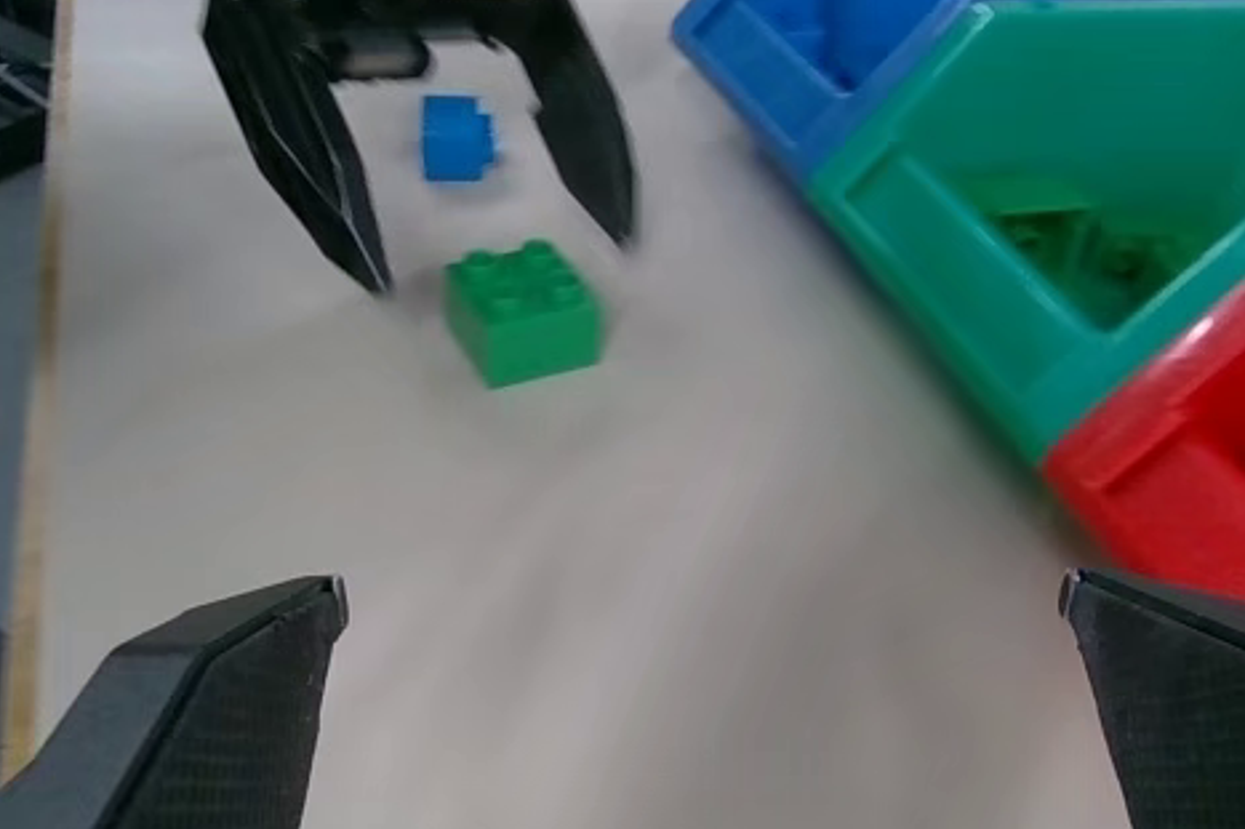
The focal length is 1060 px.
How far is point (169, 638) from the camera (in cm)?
7.7
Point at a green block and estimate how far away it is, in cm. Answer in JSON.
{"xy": [523, 313], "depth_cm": 26.6}
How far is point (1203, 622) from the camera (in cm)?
8.1
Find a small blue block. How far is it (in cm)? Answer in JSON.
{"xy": [457, 139], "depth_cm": 33.1}
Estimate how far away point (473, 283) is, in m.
0.269
